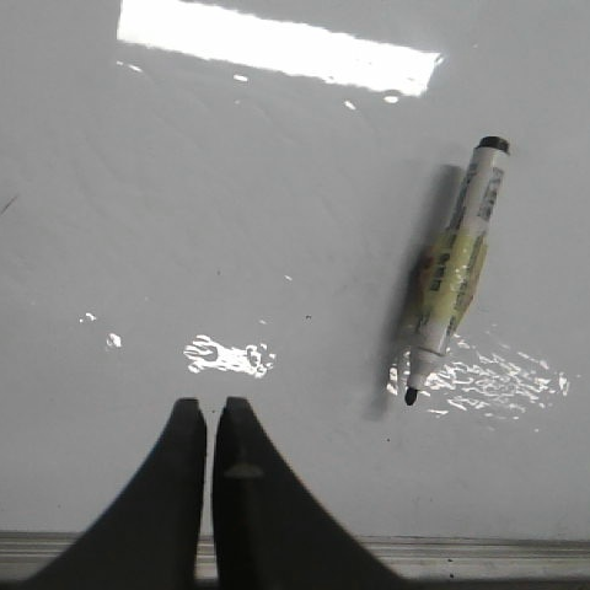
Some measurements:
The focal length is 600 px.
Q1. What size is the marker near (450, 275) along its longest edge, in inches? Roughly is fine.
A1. Approx. 5 inches.

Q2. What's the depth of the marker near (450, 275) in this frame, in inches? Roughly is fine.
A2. Approx. 11 inches.

